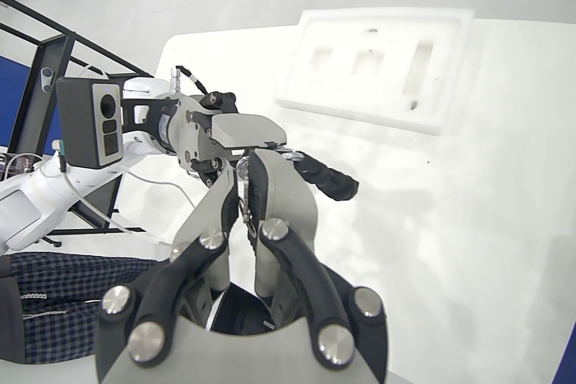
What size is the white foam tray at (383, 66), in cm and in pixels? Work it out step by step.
Actual size ≈ 29.7 cm
Edge pixels: (297, 43), (458, 73)
Size in pixels = √((458 - 297)² + (73 - 43)²) = 164 px
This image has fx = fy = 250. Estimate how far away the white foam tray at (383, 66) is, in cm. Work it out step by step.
Depth = focal length × actual size / size in pixels = 250 × 29.7 / 164 = 45.3 cm
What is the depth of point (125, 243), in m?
1.621
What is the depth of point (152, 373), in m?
0.051
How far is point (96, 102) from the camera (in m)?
0.184
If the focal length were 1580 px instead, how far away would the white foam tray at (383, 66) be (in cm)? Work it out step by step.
Depth = focal length × actual size / size in pixels = 1580 × 29.7 / 164 = 286.1 cm
